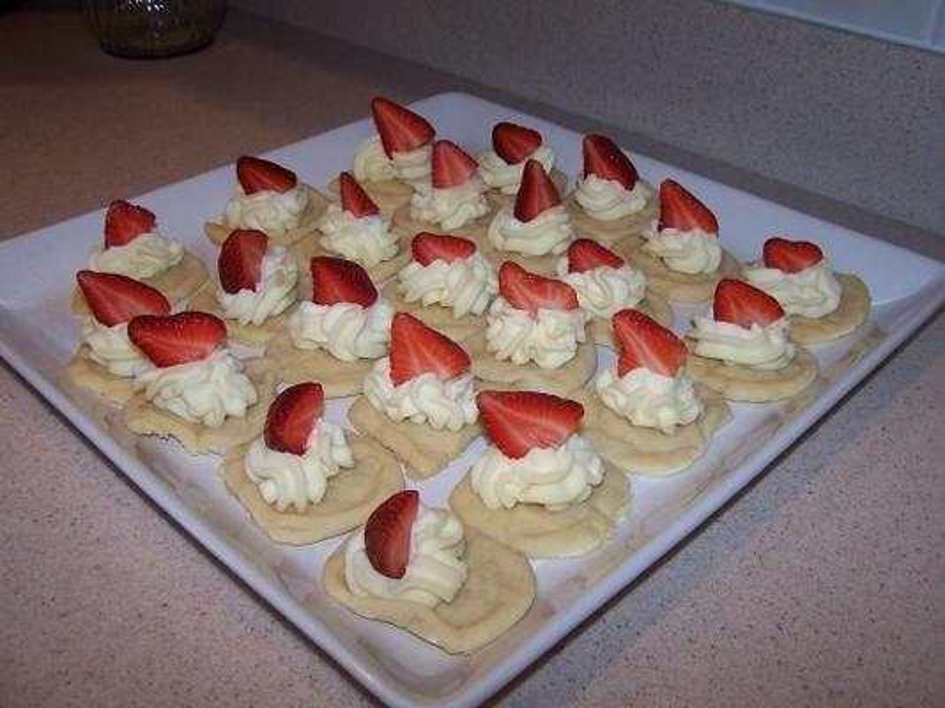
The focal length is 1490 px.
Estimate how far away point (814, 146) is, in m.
0.67
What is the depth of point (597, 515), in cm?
48.3
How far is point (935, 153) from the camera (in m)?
0.62
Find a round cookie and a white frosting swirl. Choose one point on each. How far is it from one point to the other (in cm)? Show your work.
Round cookie: pixel (469, 606), depth ≈ 45.2 cm
White frosting swirl: pixel (538, 477), depth ≈ 48.5 cm
Difference across the image ≈ 4.3 cm
Depth difference = 48.5 - 45.2 = 3.3 cm
Distance = √(difference across the image² + depth difference²) = √(4.3² + 3.3²) = 5.4 cm
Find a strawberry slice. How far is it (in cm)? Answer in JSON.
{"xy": [528, 420], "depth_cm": 48.7}
